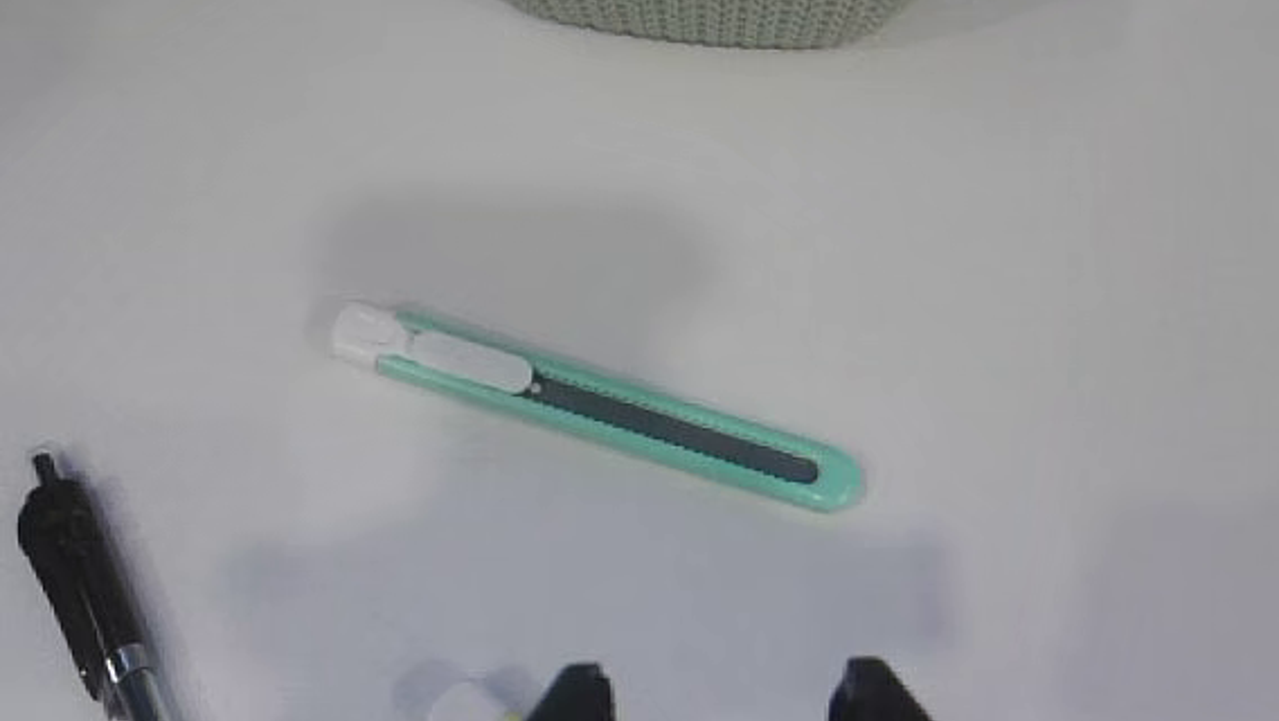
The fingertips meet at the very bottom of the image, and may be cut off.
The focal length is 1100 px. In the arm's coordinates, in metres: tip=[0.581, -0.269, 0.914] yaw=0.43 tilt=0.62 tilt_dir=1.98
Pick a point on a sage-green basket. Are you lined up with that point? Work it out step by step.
Sage-green basket: at (793, 7)
Where the gripper would land if it went straight down: (691, 685)
Offset right in the picture ~ 0.025 m
Offset up in the picture ~ 0.162 m
Picture right, in the arm's axes = (cos(yaw), sin(yaw)) = (cos(0.43), sin(0.43)) = (0.909, 0.417)
Picture up, in the arm's axes = (-sin(yaw), cos(yaw)) = (-0.417, 0.909)
Move = offset right * picture right + offset up * picture up = 0.025 * (0.909, 0.417) + 0.162 * (-0.417, 0.909) = (-0.045, 0.158) m
Goal = tip + move = (0.581, -0.269) + (-0.045, 0.158) = (0.536, -0.111) m
Length of the move = sqrt((-0.045)**2 + 0.158**2) = 0.164 m
Lined up (within 0.02 m)? 0.164 >= 0.02, so no
